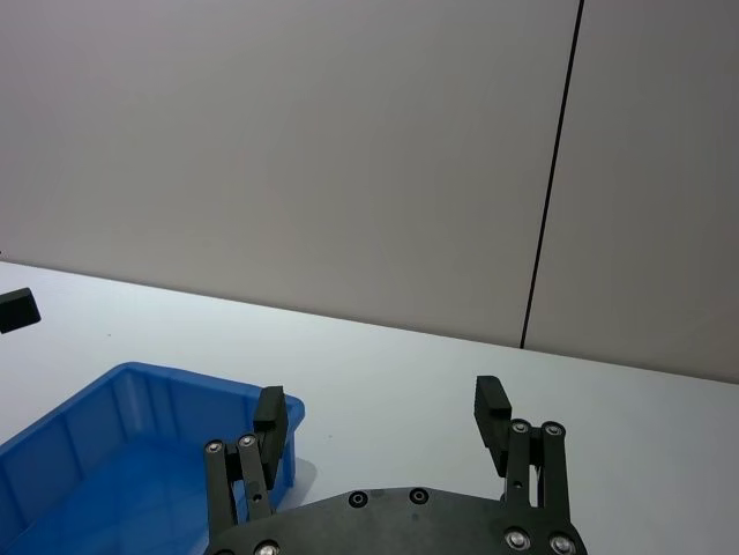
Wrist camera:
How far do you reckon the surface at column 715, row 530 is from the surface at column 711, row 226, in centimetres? Best guess: 28.3 centimetres.
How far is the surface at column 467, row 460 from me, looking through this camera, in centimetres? 40.1 centimetres.
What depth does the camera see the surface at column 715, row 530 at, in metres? Its depth is about 0.342 metres.
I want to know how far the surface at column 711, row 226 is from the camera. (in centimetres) Estimated at 45.7 centimetres.
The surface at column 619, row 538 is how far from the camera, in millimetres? The depth is 334 millimetres.
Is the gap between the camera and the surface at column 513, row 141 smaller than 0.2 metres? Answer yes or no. no
